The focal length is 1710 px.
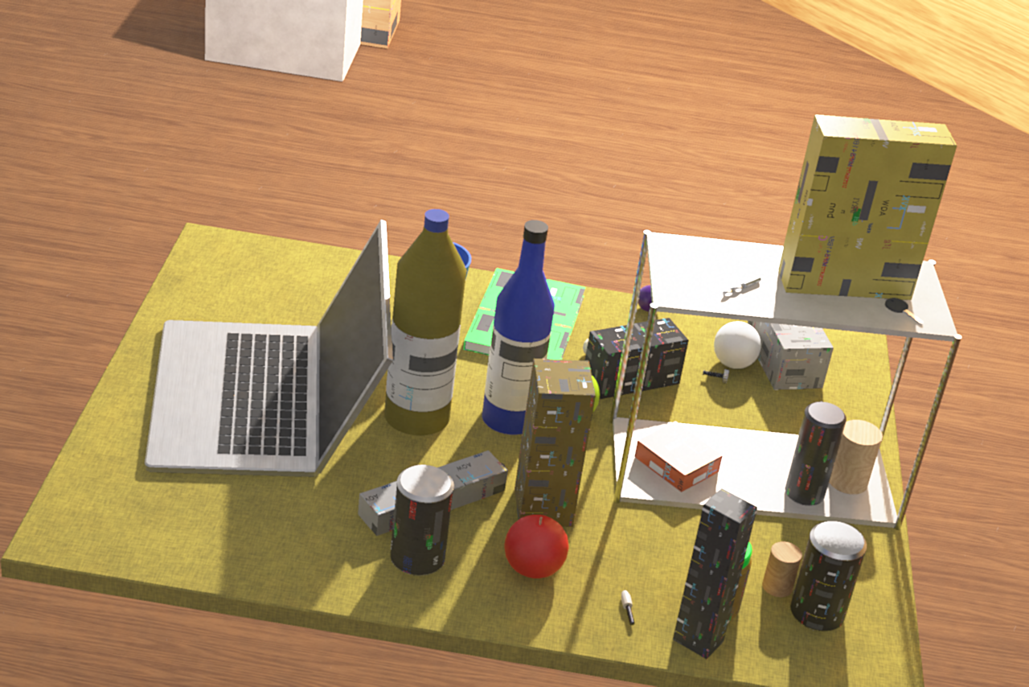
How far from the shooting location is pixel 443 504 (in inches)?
77.44

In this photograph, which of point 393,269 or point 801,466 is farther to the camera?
point 393,269

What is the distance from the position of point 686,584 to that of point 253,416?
63.0 cm

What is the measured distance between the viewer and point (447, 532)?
6.597ft

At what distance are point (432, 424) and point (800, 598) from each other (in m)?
0.535

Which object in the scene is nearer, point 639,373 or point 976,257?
point 639,373

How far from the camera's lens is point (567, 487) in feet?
6.853

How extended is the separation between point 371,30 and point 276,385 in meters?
2.558

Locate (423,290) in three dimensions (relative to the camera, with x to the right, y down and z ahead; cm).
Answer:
(-11.3, -6.5, 211.3)

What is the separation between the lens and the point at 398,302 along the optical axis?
2148 millimetres

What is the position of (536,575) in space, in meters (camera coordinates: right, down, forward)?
(0.026, 0.274, 2.016)

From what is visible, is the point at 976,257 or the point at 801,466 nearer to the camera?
the point at 801,466

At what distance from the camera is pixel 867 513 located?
220.1 cm

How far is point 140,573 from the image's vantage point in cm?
197.6

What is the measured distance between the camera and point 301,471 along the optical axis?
2141 mm

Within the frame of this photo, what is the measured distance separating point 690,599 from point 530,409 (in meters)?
0.302

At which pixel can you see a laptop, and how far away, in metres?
(272, 383), 2.279 metres

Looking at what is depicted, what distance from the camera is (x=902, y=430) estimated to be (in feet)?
11.510

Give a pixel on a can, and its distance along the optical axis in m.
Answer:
[421,520], 1.969 m
